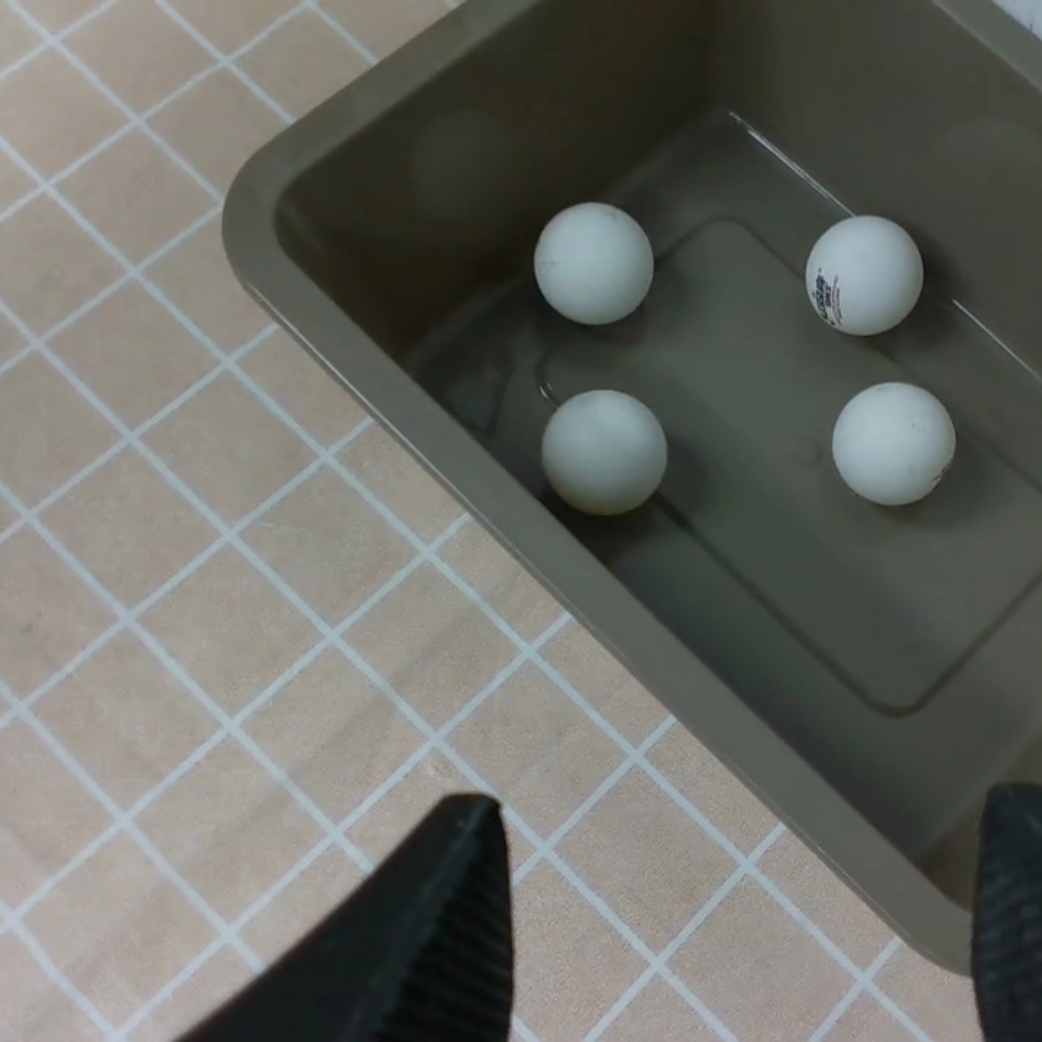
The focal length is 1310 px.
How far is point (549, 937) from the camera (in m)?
0.388
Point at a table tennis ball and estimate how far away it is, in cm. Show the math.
Position in the image: (866, 272)
Opposite edges: (863, 216), (863, 335)
Span in the image = 335 - 216 = 119 px
True span: about 4.0 cm
Depth = focal length * true span / span in the image = 1310 * 4.0 / 119 = 44.0 cm
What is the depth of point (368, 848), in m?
0.392
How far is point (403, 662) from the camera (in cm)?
41.3
